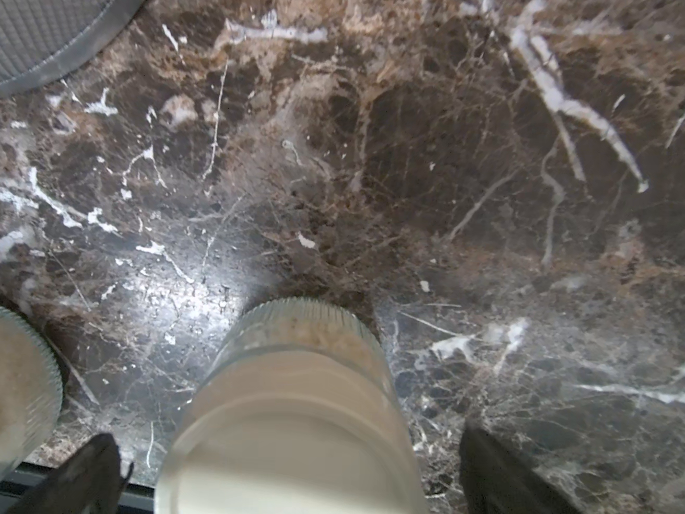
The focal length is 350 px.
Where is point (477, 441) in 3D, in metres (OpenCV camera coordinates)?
(0.033, 0.043, 0.094)

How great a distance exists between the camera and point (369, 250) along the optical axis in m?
0.16

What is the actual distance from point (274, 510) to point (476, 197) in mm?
132

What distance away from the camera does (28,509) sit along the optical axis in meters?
0.06

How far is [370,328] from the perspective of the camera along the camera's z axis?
0.559 feet

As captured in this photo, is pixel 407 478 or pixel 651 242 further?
pixel 651 242

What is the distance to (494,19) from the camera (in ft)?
0.47

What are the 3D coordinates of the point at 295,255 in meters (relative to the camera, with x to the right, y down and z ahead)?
(-0.022, -0.001, 0.160)

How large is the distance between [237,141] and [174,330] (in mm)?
92

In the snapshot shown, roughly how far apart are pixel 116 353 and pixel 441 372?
162 millimetres

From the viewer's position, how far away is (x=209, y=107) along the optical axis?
0.14 meters

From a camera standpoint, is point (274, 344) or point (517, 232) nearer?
point (274, 344)

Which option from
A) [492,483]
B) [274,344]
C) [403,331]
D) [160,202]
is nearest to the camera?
[492,483]

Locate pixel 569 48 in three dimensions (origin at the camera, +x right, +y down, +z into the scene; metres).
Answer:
(0.086, -0.075, 0.149)

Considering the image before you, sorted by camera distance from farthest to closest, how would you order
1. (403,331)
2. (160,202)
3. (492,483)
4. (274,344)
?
(403,331) → (160,202) → (274,344) → (492,483)

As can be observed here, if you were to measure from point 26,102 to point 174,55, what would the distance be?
7.2 cm

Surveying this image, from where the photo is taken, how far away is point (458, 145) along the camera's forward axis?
15.4cm

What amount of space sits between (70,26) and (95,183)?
60 millimetres

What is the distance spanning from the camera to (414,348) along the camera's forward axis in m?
0.17

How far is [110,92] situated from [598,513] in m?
0.30

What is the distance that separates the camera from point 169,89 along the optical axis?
14.0cm

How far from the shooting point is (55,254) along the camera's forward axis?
152 mm

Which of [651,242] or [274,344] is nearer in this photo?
[274,344]
